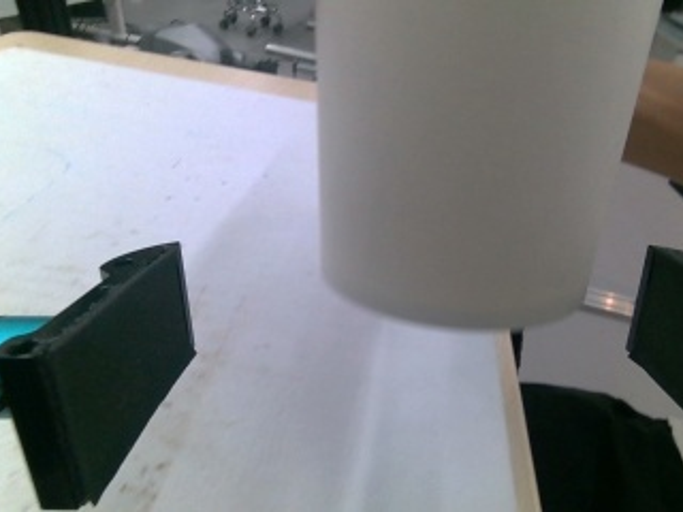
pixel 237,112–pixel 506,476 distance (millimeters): 397
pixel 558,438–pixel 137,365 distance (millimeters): 344
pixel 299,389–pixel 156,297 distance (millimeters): 151
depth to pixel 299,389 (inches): 8.6
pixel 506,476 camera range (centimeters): 19.5
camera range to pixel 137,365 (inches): 2.9
